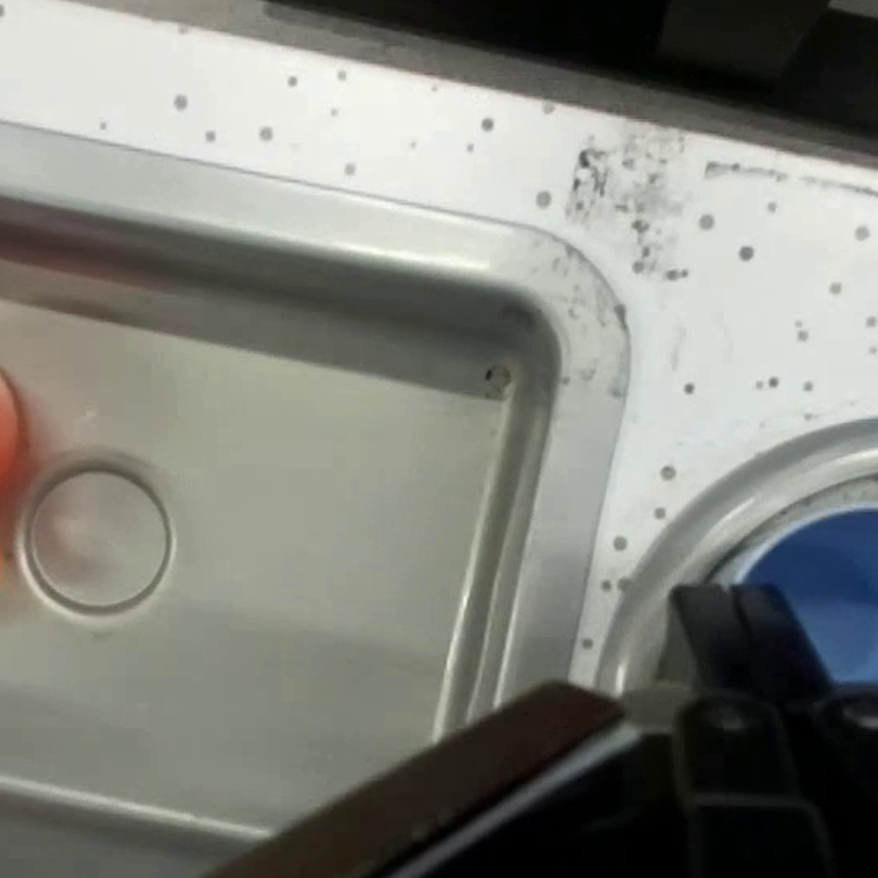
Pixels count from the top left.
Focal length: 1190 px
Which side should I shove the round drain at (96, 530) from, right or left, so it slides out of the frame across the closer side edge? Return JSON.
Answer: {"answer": "right"}
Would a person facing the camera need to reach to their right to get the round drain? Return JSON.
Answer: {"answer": "yes"}
